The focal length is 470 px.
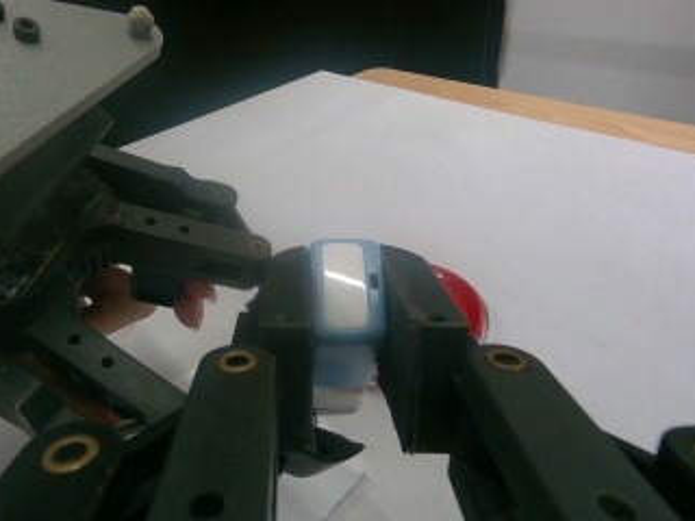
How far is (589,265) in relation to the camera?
0.277m

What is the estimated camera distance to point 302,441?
78 mm

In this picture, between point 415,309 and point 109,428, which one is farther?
point 415,309

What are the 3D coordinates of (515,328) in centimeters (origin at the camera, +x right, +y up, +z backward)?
(8.3, -3.4, -24.3)

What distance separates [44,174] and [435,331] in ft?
0.342

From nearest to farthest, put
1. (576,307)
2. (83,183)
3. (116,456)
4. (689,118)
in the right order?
(116,456) → (83,183) → (576,307) → (689,118)

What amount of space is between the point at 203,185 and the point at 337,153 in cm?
27.9

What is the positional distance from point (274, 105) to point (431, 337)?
1.642ft

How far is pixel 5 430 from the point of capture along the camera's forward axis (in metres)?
0.215

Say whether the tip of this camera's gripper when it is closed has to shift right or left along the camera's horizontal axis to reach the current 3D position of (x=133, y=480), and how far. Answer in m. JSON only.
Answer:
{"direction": "left", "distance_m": 0.025}

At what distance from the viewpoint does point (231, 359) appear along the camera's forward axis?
0.069 metres

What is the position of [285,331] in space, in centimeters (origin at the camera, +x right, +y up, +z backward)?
(-1.0, -1.1, -7.3)

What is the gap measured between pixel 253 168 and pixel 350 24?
0.801 meters

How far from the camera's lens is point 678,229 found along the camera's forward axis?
29.5 centimetres

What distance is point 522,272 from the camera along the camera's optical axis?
0.277 meters

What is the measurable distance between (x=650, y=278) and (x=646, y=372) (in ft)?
0.220

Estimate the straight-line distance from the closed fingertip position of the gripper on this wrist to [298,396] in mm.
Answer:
40

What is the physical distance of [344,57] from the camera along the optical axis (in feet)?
3.571

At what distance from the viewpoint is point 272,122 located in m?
0.493

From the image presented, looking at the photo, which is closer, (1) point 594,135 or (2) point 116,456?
(2) point 116,456

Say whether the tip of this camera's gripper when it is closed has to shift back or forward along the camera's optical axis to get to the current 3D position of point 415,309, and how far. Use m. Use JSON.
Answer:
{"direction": "back", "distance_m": 0.034}

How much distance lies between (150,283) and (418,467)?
0.410 feet

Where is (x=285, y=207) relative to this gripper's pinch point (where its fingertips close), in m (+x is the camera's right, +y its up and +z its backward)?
(-0.045, 0.047, -0.244)

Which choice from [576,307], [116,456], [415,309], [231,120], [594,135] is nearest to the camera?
[116,456]

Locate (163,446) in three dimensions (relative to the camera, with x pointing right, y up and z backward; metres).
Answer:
(-0.025, -0.025, -0.061)

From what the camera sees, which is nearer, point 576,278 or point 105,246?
point 105,246

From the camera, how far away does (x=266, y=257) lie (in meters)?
0.147
